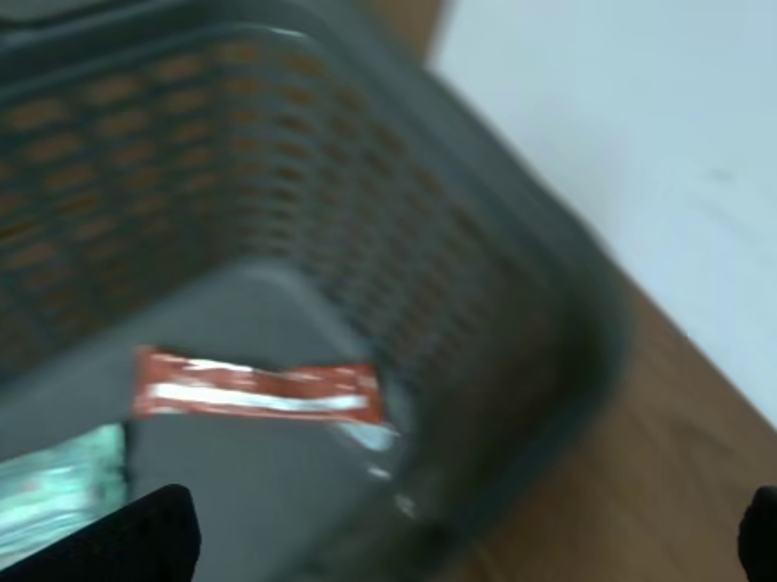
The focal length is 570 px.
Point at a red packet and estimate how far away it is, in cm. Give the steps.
Position in the image: (185, 384)
Edges: (138, 381), (378, 388)
Size in the image = √((378 - 138)² + (388 - 381)²) = 240 px
True size ≈ 17.6 cm
Distance = focal length × true size / size in the image = 570 × 17.6 / 240 = 41.8 cm
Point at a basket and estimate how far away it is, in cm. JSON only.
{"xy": [204, 183], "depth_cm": 38.4}
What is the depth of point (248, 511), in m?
0.407
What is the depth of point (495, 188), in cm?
29.4
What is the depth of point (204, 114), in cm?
34.0
